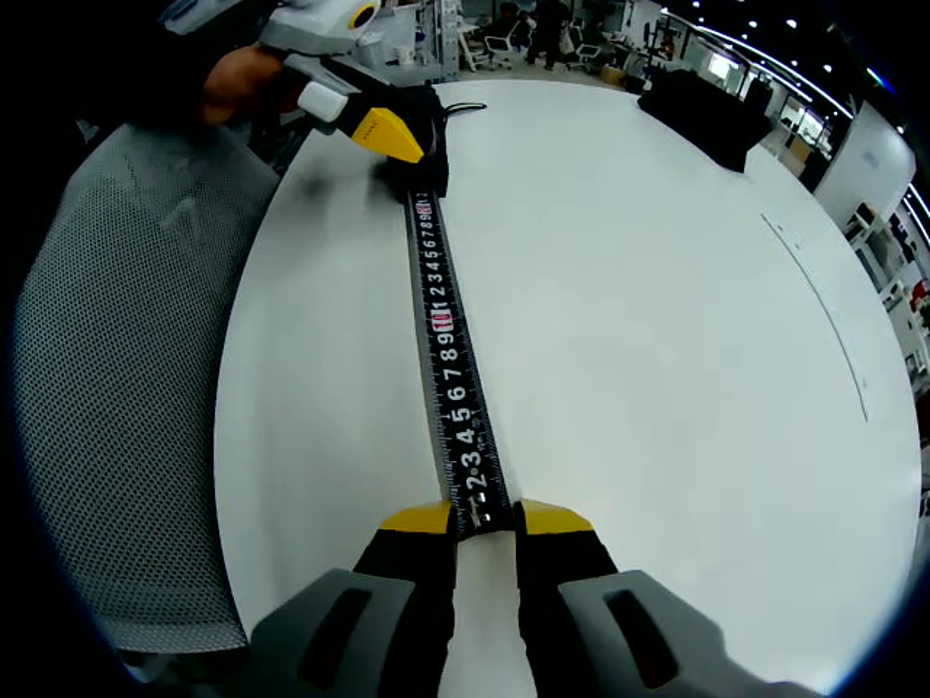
the black tape measure aperture needed	2.6 cm
depth at the black tape measure	13.5 cm
